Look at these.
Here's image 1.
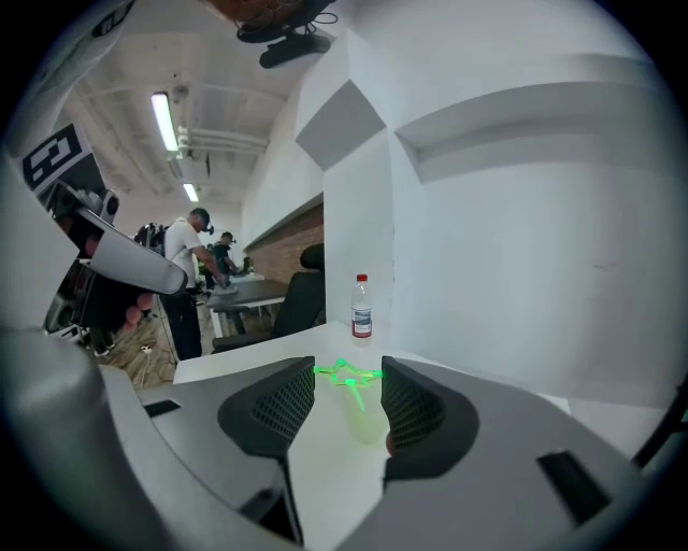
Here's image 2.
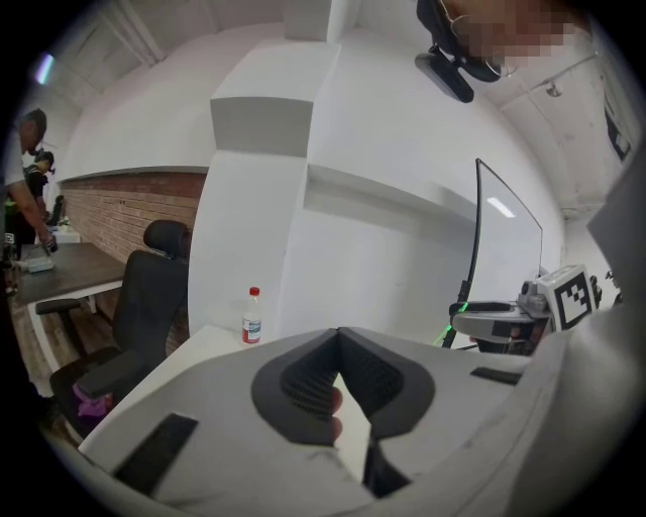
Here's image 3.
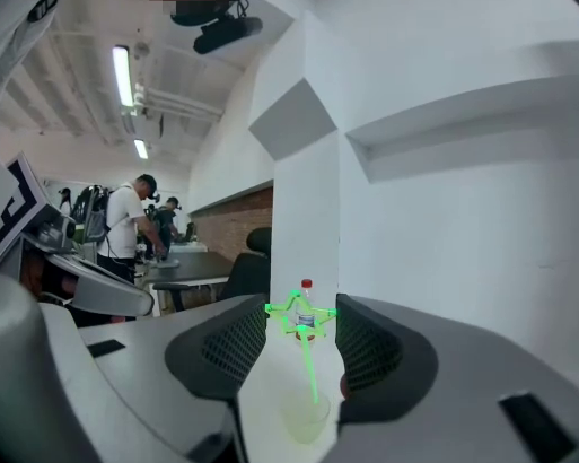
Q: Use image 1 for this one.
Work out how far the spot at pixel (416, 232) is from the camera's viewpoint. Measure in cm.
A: 52.2 centimetres
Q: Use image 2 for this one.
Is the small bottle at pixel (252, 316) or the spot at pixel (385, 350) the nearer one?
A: the spot at pixel (385, 350)
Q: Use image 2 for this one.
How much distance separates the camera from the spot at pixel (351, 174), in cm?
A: 55.1 centimetres
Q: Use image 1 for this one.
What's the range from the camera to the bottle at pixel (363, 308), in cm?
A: 45.1 centimetres
